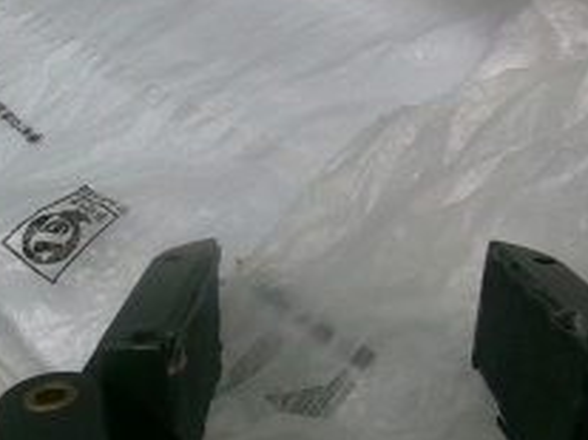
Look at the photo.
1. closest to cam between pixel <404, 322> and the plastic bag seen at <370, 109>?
pixel <404, 322>
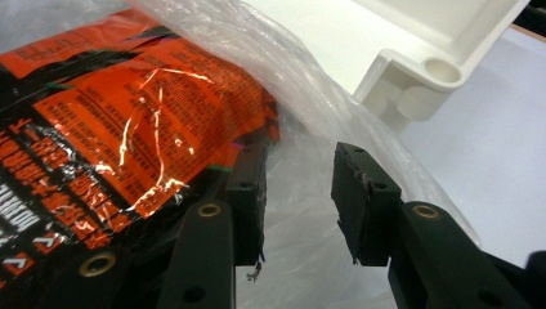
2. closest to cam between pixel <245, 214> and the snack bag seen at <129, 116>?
pixel <245, 214>
